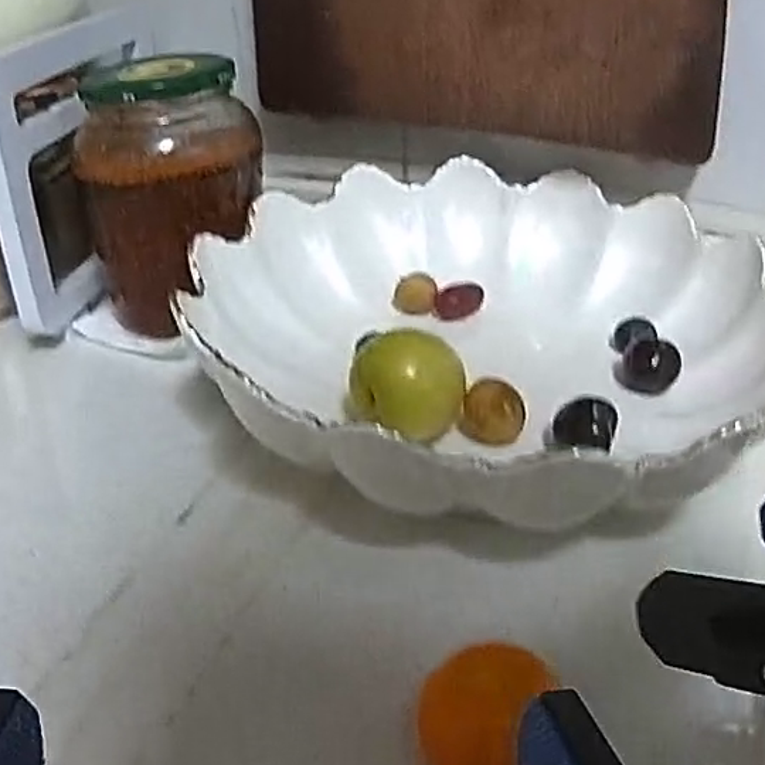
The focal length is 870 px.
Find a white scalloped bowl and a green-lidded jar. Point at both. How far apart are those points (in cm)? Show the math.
White scalloped bowl: at (567, 265), depth ≈ 46.2 cm
Green-lidded jar: at (165, 150), depth ≈ 41.4 cm
Difference across the image ≈ 22.4 cm
Depth difference = 46.2 - 41.4 = 4.8 cm
Straight-line distance = √(difference across the image² + depth difference²) = √(22.4² + 4.8²) = 22.9 cm
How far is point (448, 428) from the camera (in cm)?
36.3
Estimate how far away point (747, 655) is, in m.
0.130
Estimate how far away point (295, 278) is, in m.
0.449
